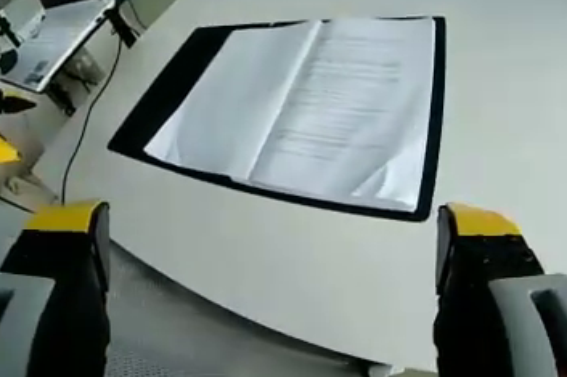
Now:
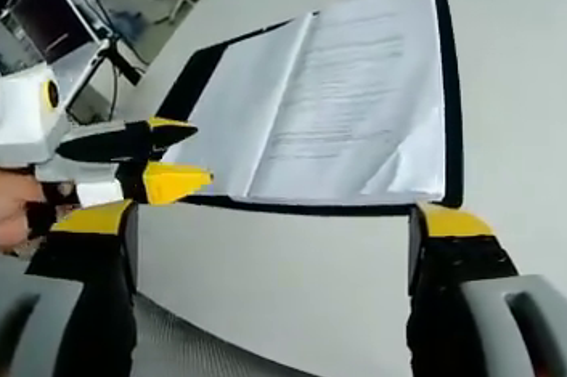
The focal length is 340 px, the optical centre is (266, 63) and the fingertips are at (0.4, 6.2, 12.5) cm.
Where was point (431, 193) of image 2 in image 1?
[408, 204]
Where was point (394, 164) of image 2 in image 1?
[382, 175]
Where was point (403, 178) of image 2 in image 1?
[388, 189]
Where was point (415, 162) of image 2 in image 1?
[399, 177]
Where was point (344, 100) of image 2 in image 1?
[344, 111]
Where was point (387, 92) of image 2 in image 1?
[382, 112]
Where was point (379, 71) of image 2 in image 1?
[377, 92]
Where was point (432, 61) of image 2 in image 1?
[424, 94]
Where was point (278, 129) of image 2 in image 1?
[281, 124]
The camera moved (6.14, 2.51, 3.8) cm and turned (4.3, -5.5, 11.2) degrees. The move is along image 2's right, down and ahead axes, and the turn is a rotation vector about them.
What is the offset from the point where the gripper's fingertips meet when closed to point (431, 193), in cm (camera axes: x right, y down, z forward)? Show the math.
Match in image 1: (408, 204)
Lens distortion: too large to triangulate
Depth ~ 21.6 cm
Right of the camera ~ 12.2 cm
Down from the camera ~ 9.6 cm
From the fingertips = (right, down, depth) - fingertips = (12.2, 9.6, 21.6) - (0.4, 6.2, 12.5) = (11.8, 3.4, 9.1) cm
Would the fingertips close on that exact spot? no
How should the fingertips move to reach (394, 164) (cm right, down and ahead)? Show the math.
Match in image 1: (382, 175)
Lens distortion: too large to triangulate
Depth ~ 25.0 cm
Right of the camera ~ 10.3 cm
Down from the camera ~ 8.1 cm
From the fingertips = (right, down, depth) - fingertips = (10.3, 8.1, 25.0) - (0.4, 6.2, 12.5) = (9.9, 1.9, 12.5) cm
Would the fingertips close on that exact spot? no
